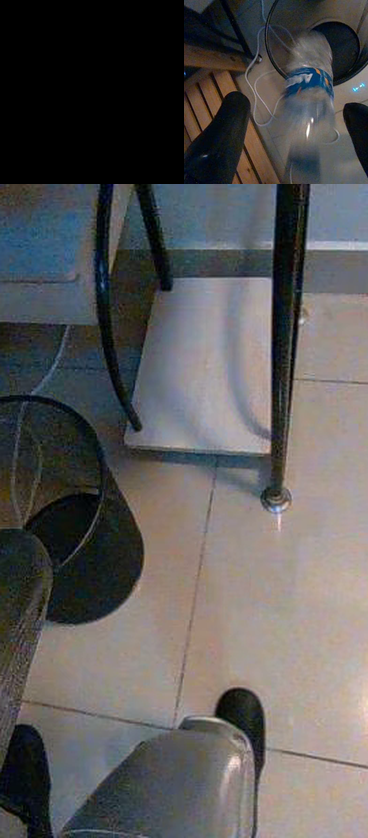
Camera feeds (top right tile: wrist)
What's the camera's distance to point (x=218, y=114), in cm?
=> 7.6 cm.
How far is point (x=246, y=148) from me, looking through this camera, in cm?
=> 61.7 cm.
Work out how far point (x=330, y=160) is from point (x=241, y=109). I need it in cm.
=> 61.7 cm.
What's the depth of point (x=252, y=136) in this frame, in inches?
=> 23.0 in.
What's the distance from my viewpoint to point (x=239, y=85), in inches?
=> 28.4 in.
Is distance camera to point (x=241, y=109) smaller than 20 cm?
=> Yes.
